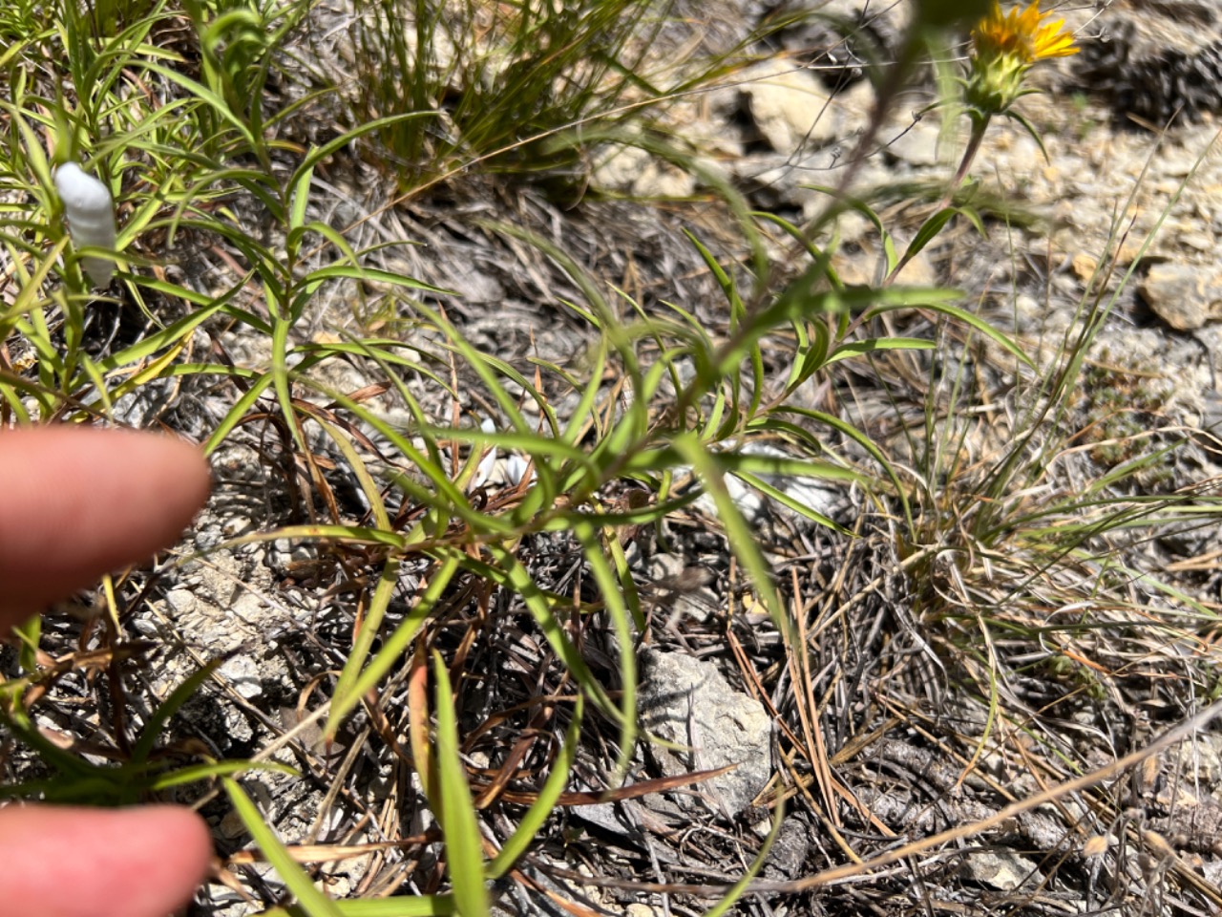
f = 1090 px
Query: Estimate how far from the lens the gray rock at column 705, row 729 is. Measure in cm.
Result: 28.5 cm.
